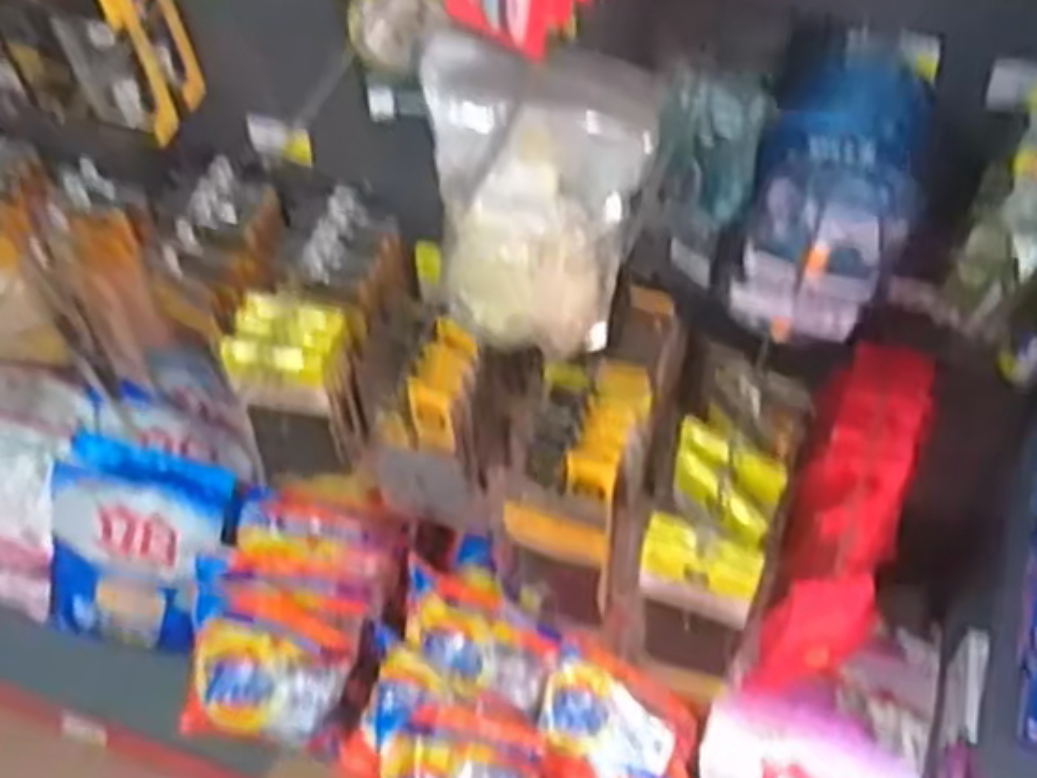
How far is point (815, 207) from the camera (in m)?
0.749
